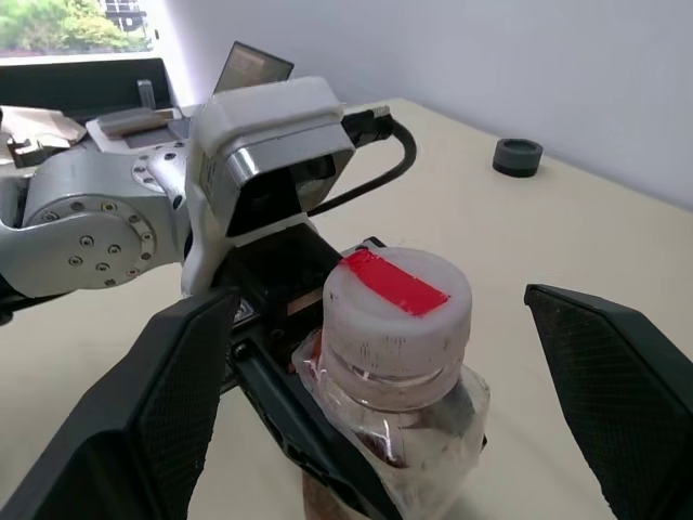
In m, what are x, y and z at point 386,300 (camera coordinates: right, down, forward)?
(0.012, 0.011, 0.111)

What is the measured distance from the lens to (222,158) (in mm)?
122

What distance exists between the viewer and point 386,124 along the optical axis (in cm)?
17.0

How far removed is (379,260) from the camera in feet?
0.419

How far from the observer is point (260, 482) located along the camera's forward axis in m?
0.251

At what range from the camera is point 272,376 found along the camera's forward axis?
0.144 metres

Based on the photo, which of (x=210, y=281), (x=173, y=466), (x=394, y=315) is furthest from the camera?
(x=210, y=281)

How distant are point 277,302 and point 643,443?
0.359 ft

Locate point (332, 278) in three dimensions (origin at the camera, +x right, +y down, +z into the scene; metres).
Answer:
(-0.002, 0.006, 0.125)

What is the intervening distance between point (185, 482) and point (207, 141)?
87 mm

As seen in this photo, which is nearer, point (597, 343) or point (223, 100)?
point (597, 343)

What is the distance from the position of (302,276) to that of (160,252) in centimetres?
9.9

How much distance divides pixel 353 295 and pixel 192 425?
55 millimetres

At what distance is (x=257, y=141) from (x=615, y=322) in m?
0.096

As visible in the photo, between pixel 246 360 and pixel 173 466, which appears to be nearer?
pixel 173 466

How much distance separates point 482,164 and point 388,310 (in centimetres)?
61.0

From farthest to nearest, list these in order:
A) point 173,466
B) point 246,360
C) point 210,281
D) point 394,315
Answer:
1. point 210,281
2. point 246,360
3. point 394,315
4. point 173,466

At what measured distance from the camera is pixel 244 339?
0.152m

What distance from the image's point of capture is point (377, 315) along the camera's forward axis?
4.21 inches

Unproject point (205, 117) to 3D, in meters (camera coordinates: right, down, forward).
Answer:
(-0.038, -0.040, 0.121)

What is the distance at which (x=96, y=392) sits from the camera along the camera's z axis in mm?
62

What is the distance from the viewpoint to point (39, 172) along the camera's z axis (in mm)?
206

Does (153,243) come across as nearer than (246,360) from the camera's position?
No
